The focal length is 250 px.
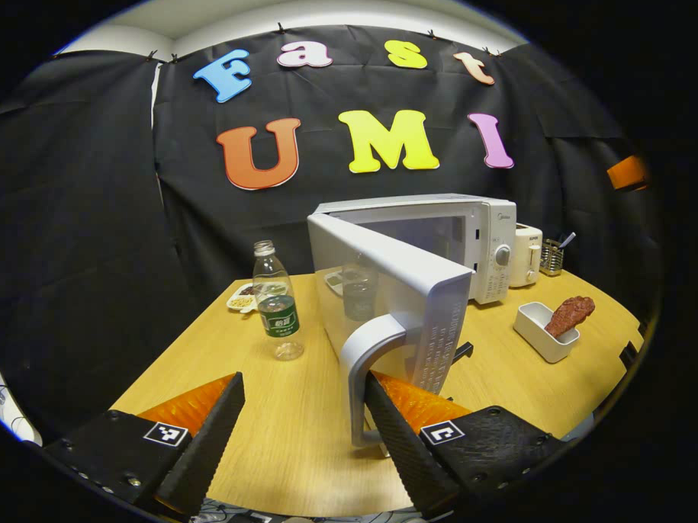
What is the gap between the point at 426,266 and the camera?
127mm

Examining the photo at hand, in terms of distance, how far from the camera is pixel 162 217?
2.201ft

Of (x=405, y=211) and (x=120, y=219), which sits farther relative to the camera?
(x=120, y=219)

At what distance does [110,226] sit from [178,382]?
0.626 metres

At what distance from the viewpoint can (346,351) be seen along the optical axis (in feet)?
0.437

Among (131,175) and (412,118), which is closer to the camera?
(131,175)

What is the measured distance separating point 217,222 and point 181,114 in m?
0.558

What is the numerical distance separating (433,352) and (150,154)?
3.352 feet

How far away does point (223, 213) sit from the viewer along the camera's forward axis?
0.756 meters

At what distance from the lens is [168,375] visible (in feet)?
0.966

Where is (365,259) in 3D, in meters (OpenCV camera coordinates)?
(0.012, -0.002, 0.172)

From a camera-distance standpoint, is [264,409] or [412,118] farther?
[412,118]

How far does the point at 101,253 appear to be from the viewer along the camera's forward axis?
45.2 centimetres

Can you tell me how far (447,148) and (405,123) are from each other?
198mm

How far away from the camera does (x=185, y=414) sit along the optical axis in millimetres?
70

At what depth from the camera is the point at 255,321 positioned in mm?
493

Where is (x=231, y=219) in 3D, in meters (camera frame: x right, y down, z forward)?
(-0.405, -0.170, 0.769)
